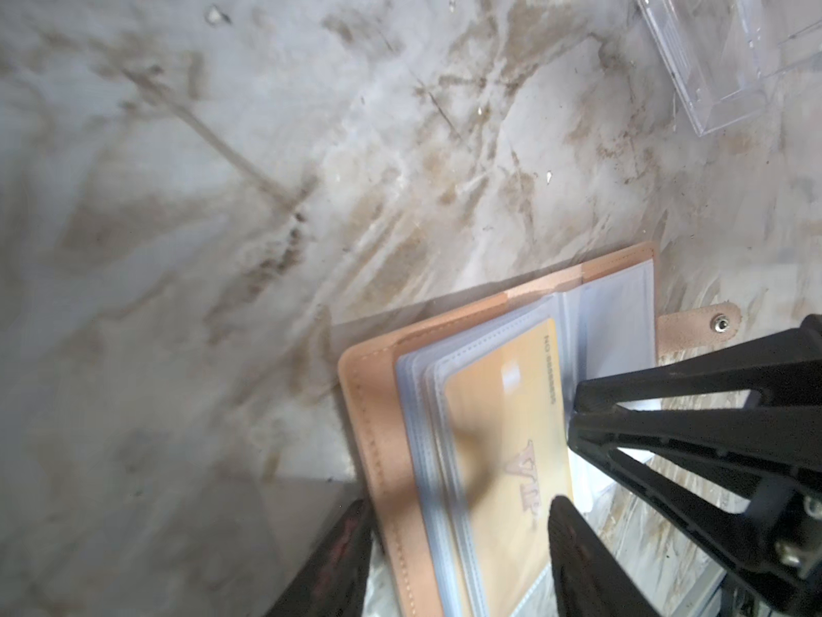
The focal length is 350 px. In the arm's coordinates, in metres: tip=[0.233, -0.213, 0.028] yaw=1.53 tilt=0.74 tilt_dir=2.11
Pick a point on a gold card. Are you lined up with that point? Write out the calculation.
Gold card: at (504, 399)
Going straight down, the gripper lands at: (439, 500)
Gap right in the image ~ 0.025 m
Gap up in the image ~ 0.024 m
Image right, in the arm's axes = (cos(yaw), sin(yaw)) = (cos(1.53), sin(1.53)) = (0.041, 0.999)
Image up, in the arm's axes = (-sin(yaw), cos(yaw)) = (-0.999, 0.041)
Move = gap right * image right + gap up * image up = 0.025 * (0.041, 0.999) + 0.024 * (-0.999, 0.041) = (-0.023, 0.026) m
Goal = tip + move = (0.233, -0.213) + (-0.023, 0.026) = (0.210, -0.187) m
Distance to move = sqrt((-0.023)**2 + 0.026**2) = 0.035 m
Lined up (within 0.02 m)? 0.035 >= 0.02, so no
